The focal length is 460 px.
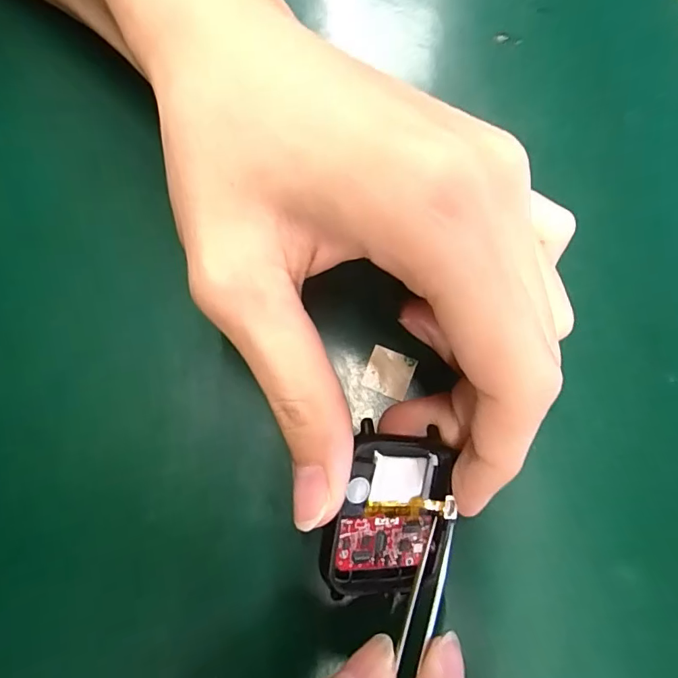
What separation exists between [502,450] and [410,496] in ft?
0.112

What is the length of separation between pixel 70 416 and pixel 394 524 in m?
0.111

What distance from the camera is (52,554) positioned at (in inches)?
5.62

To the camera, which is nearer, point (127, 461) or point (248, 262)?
point (248, 262)

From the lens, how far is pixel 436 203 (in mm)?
89

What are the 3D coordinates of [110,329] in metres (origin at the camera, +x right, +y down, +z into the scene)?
(-0.080, -0.003, 0.163)

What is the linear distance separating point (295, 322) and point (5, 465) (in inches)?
4.46

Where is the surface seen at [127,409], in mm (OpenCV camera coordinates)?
(-70, 24, 153)

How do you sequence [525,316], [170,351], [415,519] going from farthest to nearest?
[170,351] > [415,519] > [525,316]

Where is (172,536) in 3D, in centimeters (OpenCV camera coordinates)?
(-5.2, 6.2, 14.4)

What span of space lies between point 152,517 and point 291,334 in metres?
0.080

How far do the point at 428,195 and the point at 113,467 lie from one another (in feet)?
0.421

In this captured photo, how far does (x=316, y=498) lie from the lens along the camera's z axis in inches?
4.50

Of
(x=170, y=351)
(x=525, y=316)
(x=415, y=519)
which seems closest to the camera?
(x=525, y=316)

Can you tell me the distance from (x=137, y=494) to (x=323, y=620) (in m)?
0.070

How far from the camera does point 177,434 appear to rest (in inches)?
5.97

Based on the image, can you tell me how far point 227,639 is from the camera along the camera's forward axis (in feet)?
0.444

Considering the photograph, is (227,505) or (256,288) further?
(227,505)

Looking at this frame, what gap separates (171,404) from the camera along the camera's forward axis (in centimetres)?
15.4

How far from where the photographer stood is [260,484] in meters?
0.148

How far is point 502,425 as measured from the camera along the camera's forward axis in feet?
0.347

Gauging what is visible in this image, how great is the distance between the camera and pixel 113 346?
0.526 ft

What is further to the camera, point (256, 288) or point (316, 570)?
point (316, 570)
